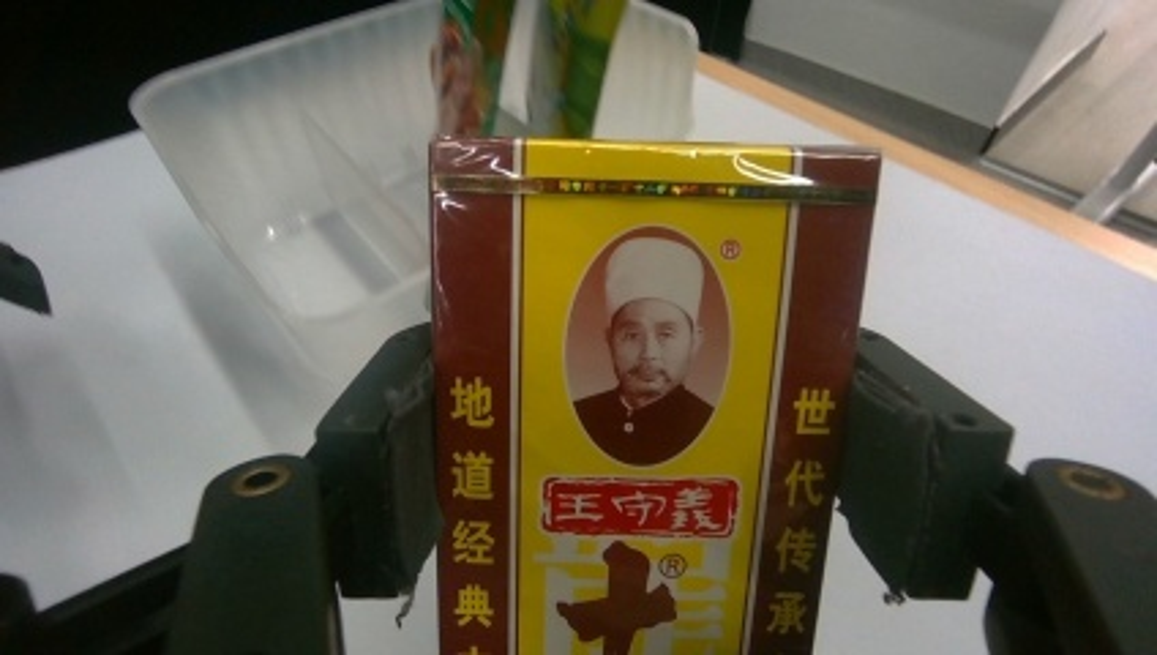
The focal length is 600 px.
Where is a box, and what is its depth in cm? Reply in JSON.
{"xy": [648, 266], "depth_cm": 7.7}
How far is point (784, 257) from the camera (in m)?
0.077
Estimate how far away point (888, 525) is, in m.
0.075
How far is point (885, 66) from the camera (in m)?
1.588
